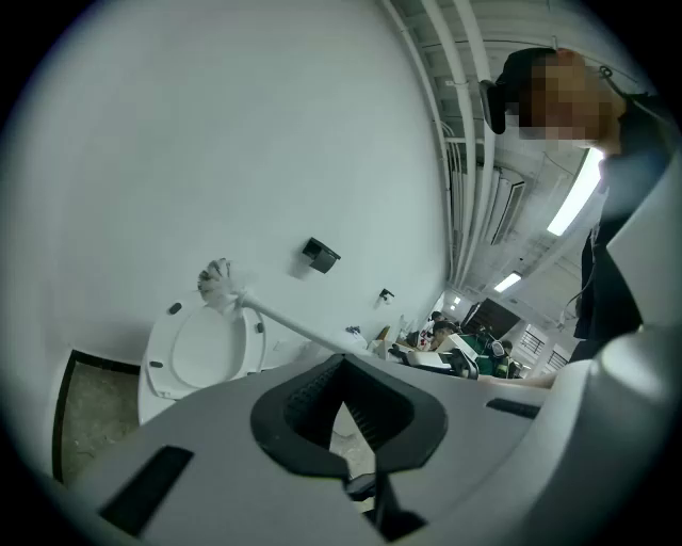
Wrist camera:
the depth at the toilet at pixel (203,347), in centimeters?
38.9 cm.
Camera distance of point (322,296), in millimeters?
1142 mm.
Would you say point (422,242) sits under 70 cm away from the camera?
No.
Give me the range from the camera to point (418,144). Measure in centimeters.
102.7 cm.
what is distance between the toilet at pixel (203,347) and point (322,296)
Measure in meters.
0.813 m.
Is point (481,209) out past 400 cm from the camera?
No.
